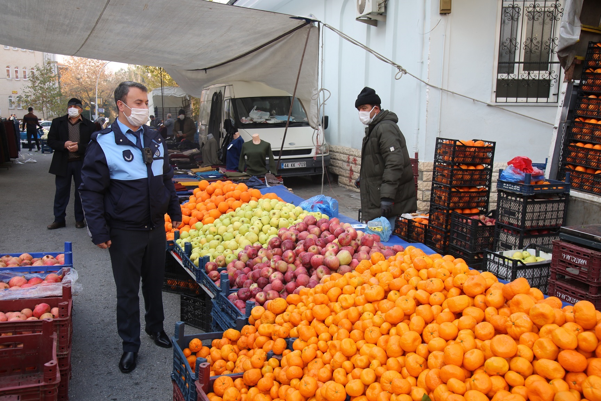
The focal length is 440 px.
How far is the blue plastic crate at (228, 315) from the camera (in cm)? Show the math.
Edges: (212, 317), (248, 317)
Real span ≈ 29.7 cm
Span in pixels = 248 - 212 = 36 px
Depth = focal length × real span / span in pixels = 440 × 29.7 / 36 = 363.0 cm
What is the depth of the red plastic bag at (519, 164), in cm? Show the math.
Edges: (508, 161), (532, 172)
Real span ≈ 30.1 cm
Span in pixels = √((532 - 508)² + (172 - 161)²) = 26 px
Depth = focal length × real span / span in pixels = 440 × 30.1 / 26 = 509.4 cm
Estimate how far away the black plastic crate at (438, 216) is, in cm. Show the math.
Edges: (429, 213), (450, 219)
Real span ≈ 28.8 cm
Span in pixels = √((450 - 429)² + (219 - 213)²) = 22 px
Depth = focal length × real span / span in pixels = 440 × 28.8 / 22 = 576.0 cm
